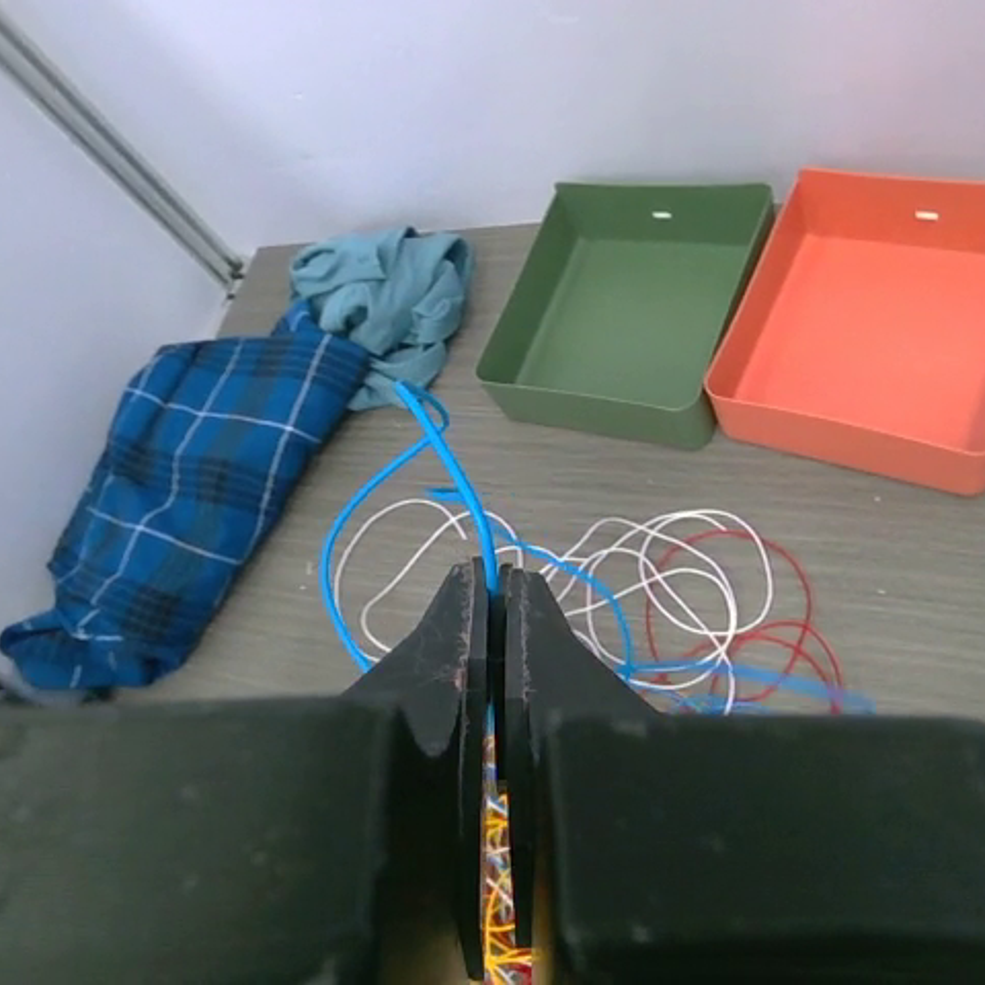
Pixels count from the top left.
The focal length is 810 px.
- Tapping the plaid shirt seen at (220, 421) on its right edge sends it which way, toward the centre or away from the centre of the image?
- away from the centre
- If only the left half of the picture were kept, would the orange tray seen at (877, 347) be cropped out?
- yes
